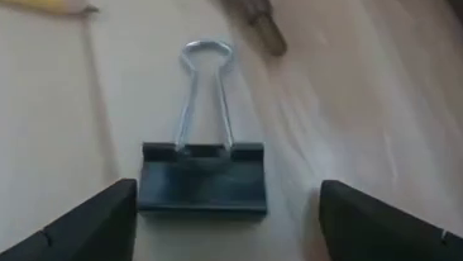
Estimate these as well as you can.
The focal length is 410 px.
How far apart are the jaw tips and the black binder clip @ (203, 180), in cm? 0.8 cm
